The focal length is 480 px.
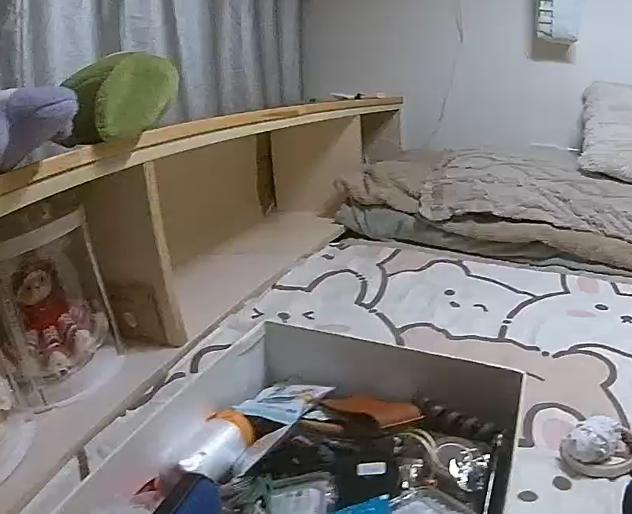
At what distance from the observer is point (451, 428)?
364mm

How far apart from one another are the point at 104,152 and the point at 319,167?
76.9 cm

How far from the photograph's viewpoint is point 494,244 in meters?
0.953

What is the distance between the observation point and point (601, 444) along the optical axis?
382mm

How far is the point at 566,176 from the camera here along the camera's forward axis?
0.978 metres

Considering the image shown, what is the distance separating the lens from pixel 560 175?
3.226ft

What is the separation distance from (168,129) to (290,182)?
27.68 inches

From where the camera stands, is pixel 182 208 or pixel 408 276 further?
pixel 182 208

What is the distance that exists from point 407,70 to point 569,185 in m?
0.661

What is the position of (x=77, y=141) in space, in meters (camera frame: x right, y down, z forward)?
(-0.270, -0.136, 0.482)

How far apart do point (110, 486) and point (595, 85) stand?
4.536 feet

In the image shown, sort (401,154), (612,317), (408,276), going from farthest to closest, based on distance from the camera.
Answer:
1. (401,154)
2. (408,276)
3. (612,317)

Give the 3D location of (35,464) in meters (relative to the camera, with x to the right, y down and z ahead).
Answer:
(-0.319, 0.201, 0.427)

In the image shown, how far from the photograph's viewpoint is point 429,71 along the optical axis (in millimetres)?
1355

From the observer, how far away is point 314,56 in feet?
4.876

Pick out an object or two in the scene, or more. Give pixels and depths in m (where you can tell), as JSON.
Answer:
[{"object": "wooden shelf", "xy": [187, 139], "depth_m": 0.613}, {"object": "tape ring", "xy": [595, 470]}, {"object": "white cardboard box", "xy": [506, 491], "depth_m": 0.254}]

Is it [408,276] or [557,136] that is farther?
[557,136]

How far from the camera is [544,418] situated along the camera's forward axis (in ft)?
1.607
